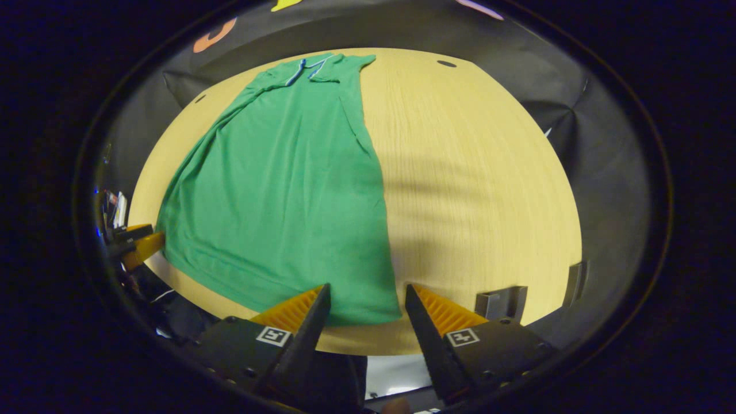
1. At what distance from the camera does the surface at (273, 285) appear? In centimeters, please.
13.7 centimeters
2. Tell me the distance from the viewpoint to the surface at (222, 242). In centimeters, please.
14.6 centimeters
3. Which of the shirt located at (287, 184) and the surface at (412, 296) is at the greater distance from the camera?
the shirt located at (287, 184)
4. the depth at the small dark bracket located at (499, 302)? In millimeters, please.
117 millimeters
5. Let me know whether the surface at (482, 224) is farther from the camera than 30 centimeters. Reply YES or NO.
NO
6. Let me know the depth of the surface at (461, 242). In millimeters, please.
151 millimeters
